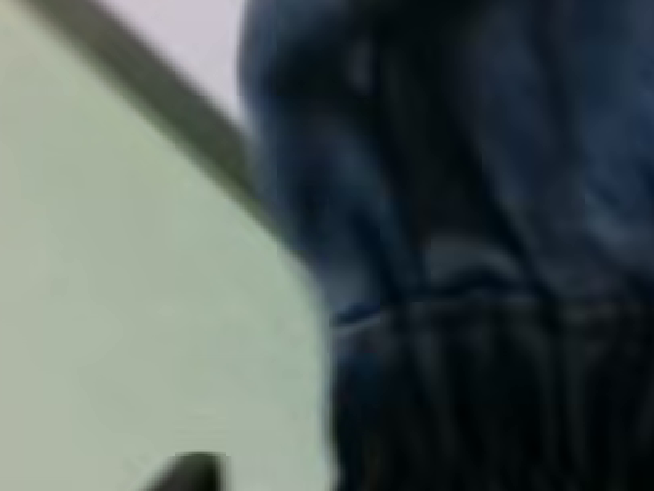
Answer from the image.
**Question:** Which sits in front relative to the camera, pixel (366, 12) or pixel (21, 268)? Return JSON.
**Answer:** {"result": "pixel (366, 12)"}

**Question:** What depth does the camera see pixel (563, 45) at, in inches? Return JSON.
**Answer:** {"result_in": 6.9}

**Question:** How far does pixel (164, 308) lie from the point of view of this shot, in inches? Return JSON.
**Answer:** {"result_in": 8.2}

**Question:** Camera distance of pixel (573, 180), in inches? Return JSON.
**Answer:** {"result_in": 7.0}

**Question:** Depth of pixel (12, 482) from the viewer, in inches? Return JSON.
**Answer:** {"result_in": 8.9}

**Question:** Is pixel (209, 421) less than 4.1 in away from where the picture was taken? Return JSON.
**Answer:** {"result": false}

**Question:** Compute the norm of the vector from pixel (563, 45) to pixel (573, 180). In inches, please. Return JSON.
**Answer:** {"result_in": 1.0}

